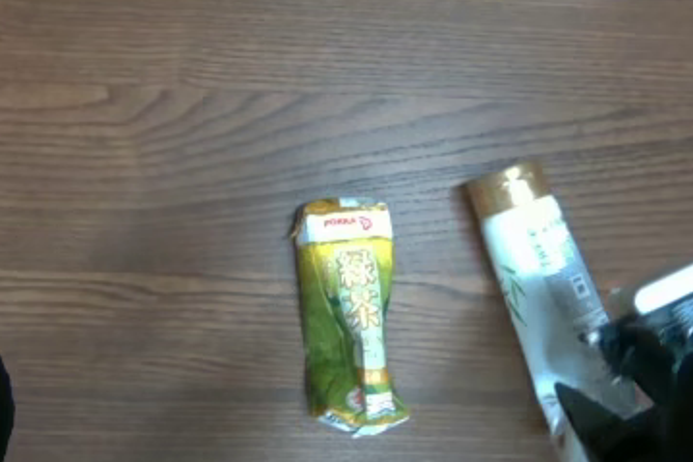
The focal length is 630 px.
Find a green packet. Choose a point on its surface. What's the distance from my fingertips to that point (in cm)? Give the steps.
Where the fingertips would meet: pixel (323, 388), depth: about 9.5 cm
Green packet: pixel (346, 242), depth: about 37.1 cm
Ahead = object depth - fingertip depth = 37.1 - 9.5 = 27.6 cm
Right of the fingertips: about 1.1 cm
Down from the fingertips: about 1.1 cm
Straight-line distance = sqrt(ahead^2 + right^2 + down^2) = sqrt(27.6^2 + 1.1^2 + 1.1^2) = 27.6 cm
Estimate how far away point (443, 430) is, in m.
0.401
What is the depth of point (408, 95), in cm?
43.1
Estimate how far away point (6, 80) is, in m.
0.412
